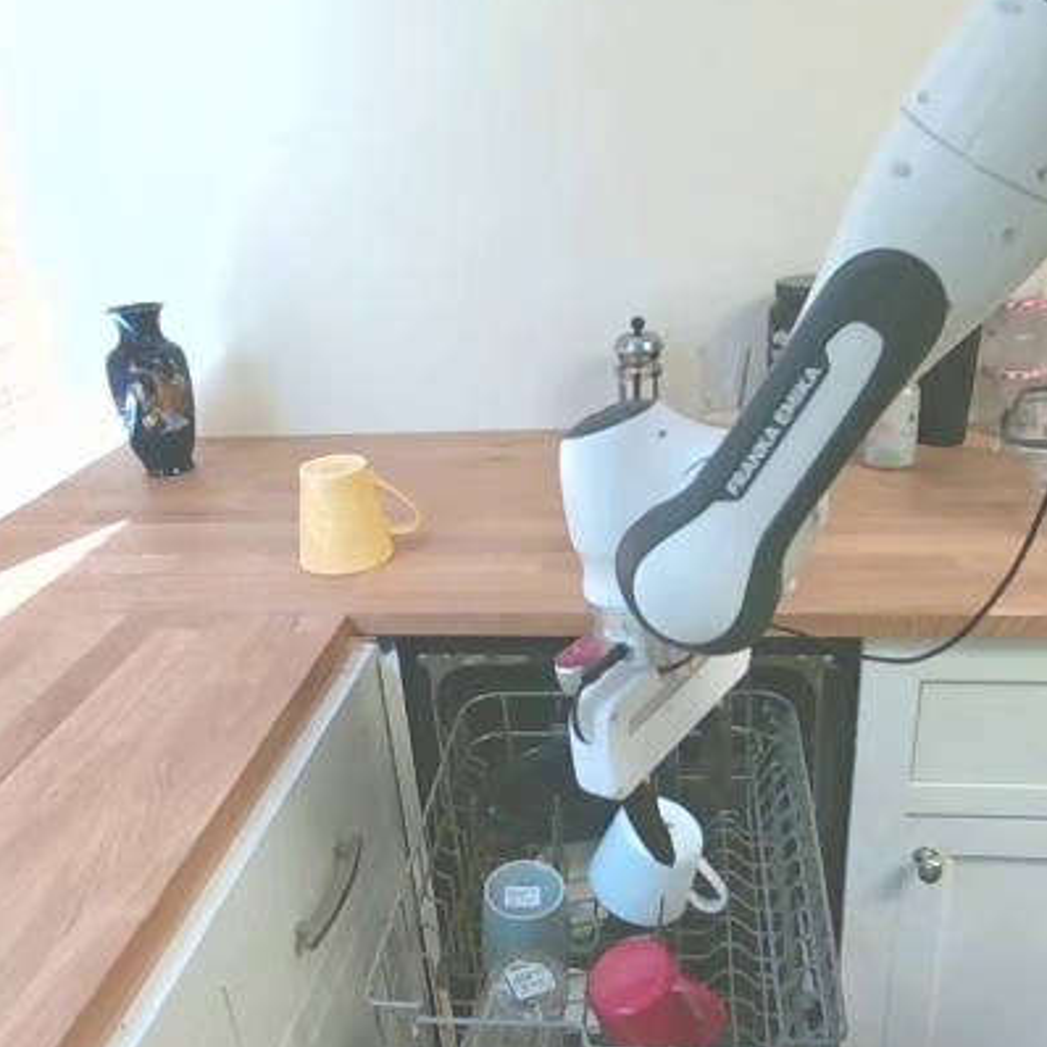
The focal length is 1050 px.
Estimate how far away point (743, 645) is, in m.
0.62
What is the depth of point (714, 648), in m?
0.62
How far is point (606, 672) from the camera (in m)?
0.73
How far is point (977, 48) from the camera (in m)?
0.50
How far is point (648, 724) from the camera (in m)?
0.76
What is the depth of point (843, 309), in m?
0.53
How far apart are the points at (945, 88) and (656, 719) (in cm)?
44.2
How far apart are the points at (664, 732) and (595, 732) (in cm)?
7.3
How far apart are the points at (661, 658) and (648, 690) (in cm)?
2.7
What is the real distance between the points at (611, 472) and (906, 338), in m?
0.23
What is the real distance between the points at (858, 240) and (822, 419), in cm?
9.3
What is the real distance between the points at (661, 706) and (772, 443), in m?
0.27
